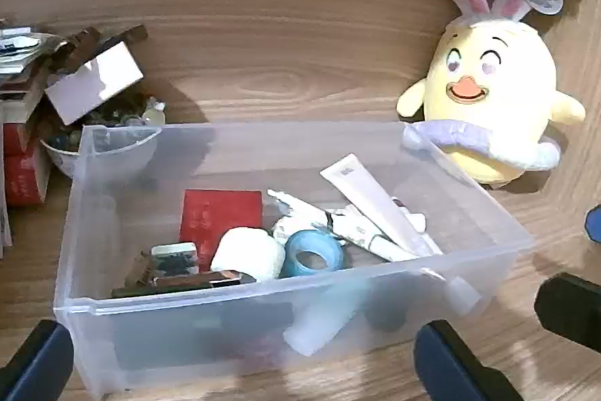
Input: Making a collage where they overlap and the real depth order is kept, which of the white roll or the yellow plush goes in front?
Output: the white roll
Input: Copying the photo's arrangement of the red packet located at column 221, row 212 and the yellow plush onto a shelf, which side would the red packet located at column 221, row 212 occupy, left or right?
Output: left
Input: Sorting objects by depth in ascending order, with depth measured from the camera, which comes first, the white roll or the yellow plush?
Output: the white roll
Input: Pick the item nearer the photo's left edge: the red packet located at column 221, row 212 or the yellow plush?
Output: the red packet
